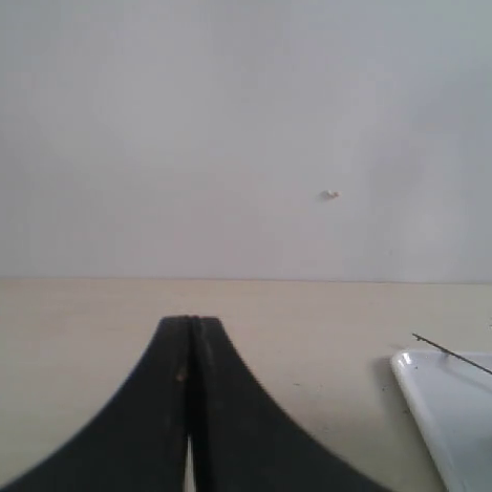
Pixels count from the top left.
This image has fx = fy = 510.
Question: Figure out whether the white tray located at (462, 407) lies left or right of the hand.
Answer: Right, no doubt.

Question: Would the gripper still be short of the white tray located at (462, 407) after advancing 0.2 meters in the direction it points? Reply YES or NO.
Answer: YES

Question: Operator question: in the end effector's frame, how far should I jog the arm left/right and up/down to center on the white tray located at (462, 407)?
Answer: Shift 0.240 meters to the right and 0.249 meters down.

